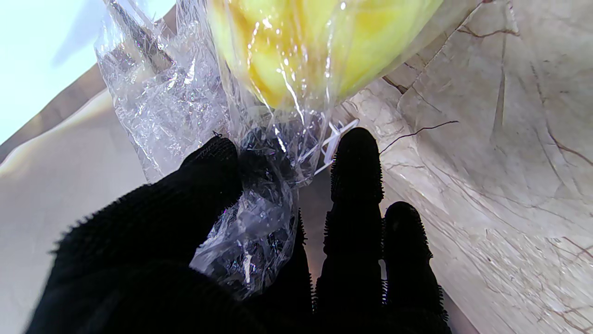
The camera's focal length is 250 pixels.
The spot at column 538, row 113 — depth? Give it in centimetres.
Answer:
11cm
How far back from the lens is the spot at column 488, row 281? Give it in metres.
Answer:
0.26m
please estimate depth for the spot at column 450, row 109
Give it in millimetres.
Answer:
152mm
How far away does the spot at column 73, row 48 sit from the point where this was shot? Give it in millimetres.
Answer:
963mm
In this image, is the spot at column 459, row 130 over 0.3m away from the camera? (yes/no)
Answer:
no
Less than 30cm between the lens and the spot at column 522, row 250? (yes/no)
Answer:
yes
